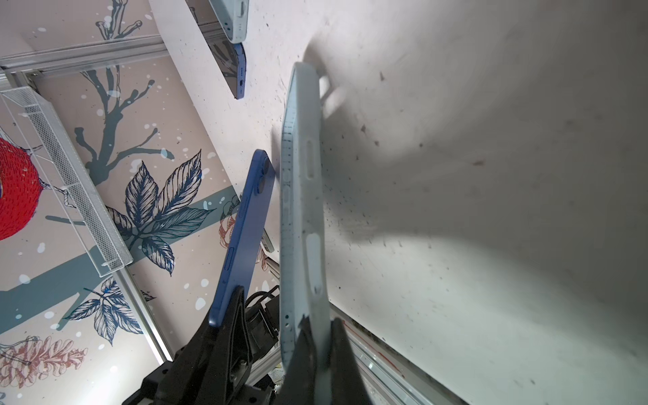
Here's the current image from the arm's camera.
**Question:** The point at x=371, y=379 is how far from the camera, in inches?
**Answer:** 11.2in

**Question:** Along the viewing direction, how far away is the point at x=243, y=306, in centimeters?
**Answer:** 20.8cm

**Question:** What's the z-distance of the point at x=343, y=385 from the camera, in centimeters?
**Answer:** 6.1cm

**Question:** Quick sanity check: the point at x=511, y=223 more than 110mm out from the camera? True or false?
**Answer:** false

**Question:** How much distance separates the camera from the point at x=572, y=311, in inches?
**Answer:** 2.7in

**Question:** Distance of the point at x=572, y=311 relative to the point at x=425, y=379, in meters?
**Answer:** 0.141m

